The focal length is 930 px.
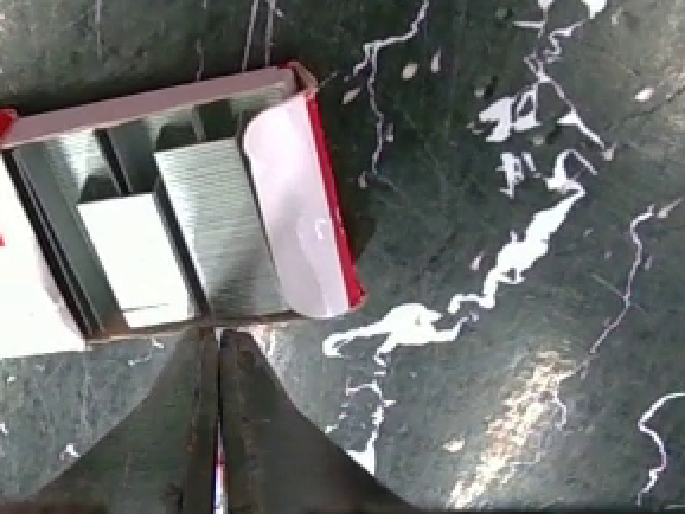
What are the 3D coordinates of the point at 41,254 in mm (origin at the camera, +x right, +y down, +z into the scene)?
(-46, 0, 137)

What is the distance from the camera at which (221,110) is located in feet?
0.41

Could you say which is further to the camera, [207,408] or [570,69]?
[570,69]

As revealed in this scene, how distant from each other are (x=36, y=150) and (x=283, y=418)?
55 mm

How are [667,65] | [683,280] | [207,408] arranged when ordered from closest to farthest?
[207,408] → [667,65] → [683,280]

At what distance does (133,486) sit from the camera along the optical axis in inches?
3.30

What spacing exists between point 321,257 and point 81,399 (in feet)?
0.21

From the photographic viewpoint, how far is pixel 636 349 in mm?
159

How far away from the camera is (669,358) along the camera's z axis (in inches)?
6.29

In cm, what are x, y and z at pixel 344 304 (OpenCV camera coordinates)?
(0.0, 0.7, 14.0)

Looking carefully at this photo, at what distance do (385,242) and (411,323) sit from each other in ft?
0.06

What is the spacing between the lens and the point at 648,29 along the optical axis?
125mm

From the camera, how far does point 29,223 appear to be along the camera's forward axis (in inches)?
5.25

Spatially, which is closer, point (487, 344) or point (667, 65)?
point (667, 65)

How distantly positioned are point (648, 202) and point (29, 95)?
92mm

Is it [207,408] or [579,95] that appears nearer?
[207,408]

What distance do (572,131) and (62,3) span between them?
2.88 inches

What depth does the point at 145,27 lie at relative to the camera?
0.413 ft

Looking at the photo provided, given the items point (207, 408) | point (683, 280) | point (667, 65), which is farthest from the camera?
point (683, 280)

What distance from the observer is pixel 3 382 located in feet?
0.55

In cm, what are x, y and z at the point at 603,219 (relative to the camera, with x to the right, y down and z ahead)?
(3.8, -0.6, 14.3)

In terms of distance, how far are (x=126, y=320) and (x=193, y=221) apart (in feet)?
0.07

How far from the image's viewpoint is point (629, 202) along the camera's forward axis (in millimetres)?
141
